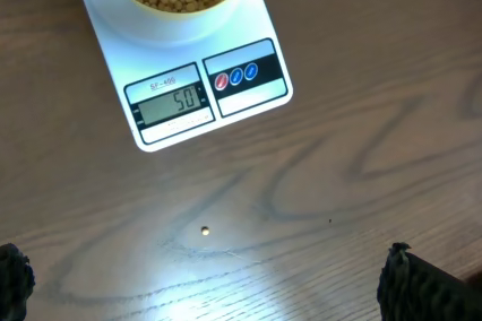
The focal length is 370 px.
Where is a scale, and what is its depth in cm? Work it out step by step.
Pixel: (115, 52)
Opposite edges: (100, 49), (265, 9)
Size in the image = sqrt((265 - 100)^2 + (49 - 9)^2) = 170 px
True size: about 15.2 cm
Distance from the camera = focal length * true size / size in the image = 370 * 15.2 / 170 = 33.1 cm
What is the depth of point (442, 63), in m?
0.38
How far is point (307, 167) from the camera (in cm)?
35.9
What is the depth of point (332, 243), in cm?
35.9
